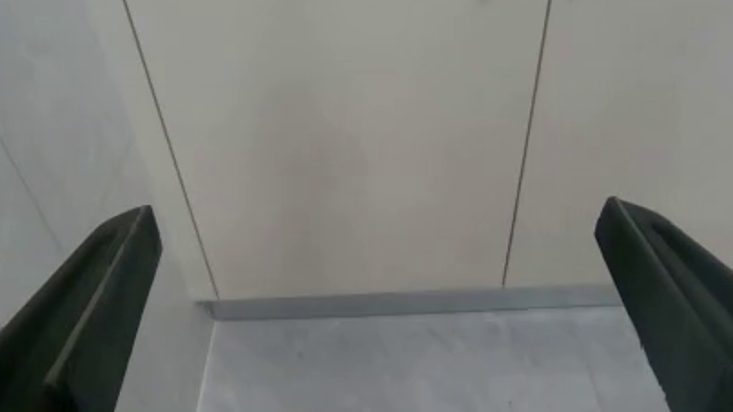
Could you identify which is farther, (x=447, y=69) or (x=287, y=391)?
(x=287, y=391)

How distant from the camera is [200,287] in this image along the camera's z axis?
76.8 cm

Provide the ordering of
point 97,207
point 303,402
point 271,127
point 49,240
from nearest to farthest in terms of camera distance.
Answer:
1. point 49,240
2. point 97,207
3. point 271,127
4. point 303,402

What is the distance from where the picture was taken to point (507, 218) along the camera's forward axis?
74.0 cm

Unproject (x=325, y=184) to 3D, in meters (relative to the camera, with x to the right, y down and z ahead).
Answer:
(-0.048, -0.024, 0.682)

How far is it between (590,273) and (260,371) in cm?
47.6

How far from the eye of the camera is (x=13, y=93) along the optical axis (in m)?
0.42

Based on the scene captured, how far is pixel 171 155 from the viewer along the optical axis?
64.4 cm

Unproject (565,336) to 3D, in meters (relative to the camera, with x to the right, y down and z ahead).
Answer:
(0.287, 0.191, 0.865)

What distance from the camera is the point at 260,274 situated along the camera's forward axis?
0.77m

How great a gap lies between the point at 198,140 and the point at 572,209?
450 mm

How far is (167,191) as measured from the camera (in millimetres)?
672

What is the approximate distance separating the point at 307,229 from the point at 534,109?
29.2cm

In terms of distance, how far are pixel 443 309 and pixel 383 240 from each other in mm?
209

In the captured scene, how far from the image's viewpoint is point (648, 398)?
79.2 centimetres

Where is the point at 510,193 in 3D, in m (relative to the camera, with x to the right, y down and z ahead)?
(0.169, -0.014, 0.716)

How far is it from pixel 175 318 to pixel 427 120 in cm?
38.7

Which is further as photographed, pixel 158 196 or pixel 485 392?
pixel 485 392

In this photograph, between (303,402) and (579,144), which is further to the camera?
(303,402)

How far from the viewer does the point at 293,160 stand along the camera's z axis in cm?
66.0

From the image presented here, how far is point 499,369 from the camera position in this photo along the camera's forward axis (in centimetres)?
82.3

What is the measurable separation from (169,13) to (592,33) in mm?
405

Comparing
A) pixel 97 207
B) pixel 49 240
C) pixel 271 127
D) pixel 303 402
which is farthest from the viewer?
pixel 303 402
